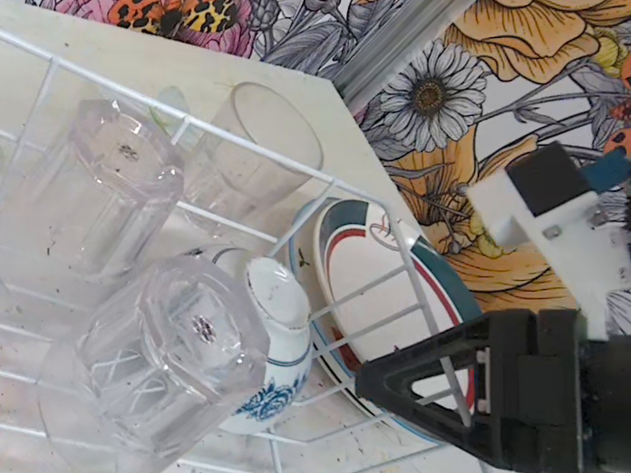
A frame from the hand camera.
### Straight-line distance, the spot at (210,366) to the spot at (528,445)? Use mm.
roughly 145 mm

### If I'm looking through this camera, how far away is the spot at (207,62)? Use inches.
roughly 25.4 in

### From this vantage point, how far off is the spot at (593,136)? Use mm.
roughly 754 mm

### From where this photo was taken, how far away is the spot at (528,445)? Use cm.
roughly 31.5 cm

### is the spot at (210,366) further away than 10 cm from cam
yes

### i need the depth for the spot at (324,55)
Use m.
roughly 0.829 m

